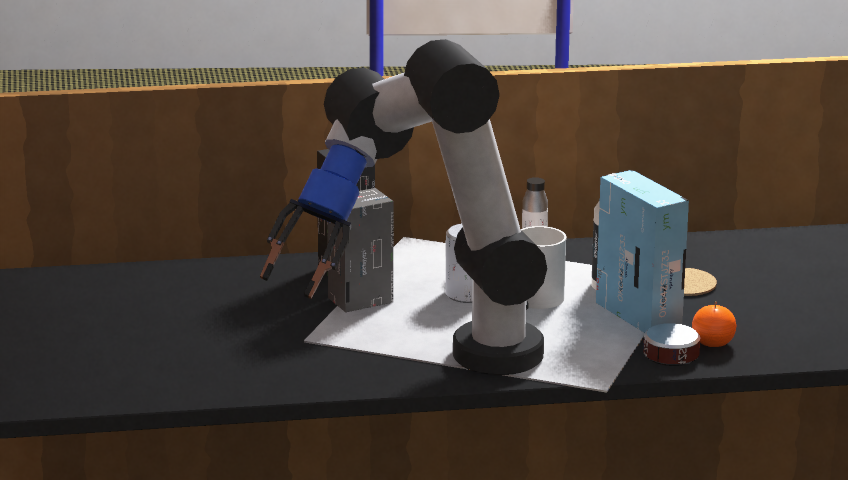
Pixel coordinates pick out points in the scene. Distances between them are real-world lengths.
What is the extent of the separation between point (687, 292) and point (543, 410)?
59.8cm

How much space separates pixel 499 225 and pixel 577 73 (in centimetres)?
68.5

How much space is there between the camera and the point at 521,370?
3.706 meters

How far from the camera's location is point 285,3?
691.8cm

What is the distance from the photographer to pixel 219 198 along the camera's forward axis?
4.235 m

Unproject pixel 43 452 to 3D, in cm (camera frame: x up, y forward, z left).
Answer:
(-37.4, 437.1, 67.0)

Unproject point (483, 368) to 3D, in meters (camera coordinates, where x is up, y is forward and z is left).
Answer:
(-0.192, 3.700, -0.089)

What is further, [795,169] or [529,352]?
[795,169]

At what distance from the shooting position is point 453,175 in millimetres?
3604

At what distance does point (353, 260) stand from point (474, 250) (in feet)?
0.924

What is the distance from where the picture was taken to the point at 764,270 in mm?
4077

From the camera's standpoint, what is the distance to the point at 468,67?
11.480 feet

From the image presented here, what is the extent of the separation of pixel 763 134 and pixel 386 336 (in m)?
0.897

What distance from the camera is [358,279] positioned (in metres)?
3.894

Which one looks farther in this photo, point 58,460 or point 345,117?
point 58,460

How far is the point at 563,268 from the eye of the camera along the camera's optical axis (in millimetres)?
3922

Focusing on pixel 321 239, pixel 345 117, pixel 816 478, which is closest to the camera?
pixel 345 117
